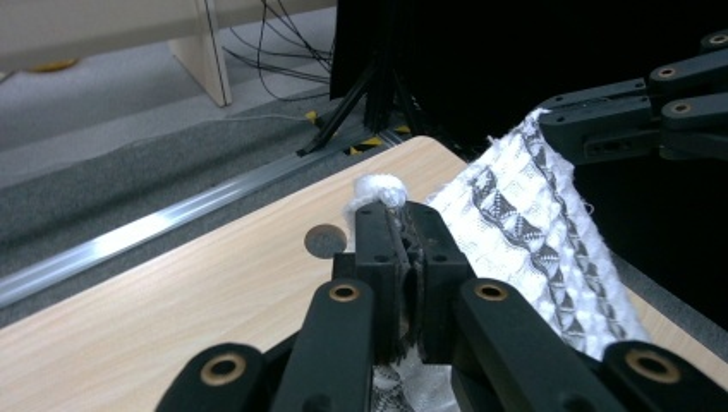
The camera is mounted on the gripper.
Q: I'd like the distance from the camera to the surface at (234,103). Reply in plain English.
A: The surface at (234,103) is at a depth of 1.67 m.
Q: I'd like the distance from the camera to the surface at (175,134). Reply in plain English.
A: The surface at (175,134) is at a depth of 1.50 m.
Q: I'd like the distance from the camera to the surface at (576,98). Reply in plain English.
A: The surface at (576,98) is at a depth of 0.15 m.
